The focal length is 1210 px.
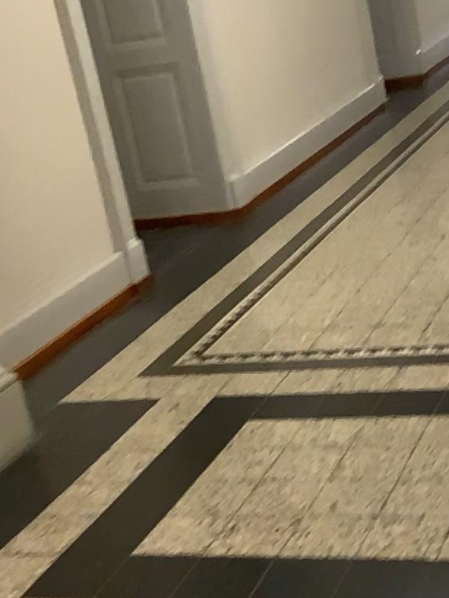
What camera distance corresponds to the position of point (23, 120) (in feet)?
15.9

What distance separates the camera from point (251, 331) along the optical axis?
182 inches

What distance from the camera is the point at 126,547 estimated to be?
3165 mm

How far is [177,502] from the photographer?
3.37m

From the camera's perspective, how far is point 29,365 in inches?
187

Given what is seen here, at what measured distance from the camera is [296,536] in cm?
305

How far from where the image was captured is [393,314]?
176 inches

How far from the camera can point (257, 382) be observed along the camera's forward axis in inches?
163
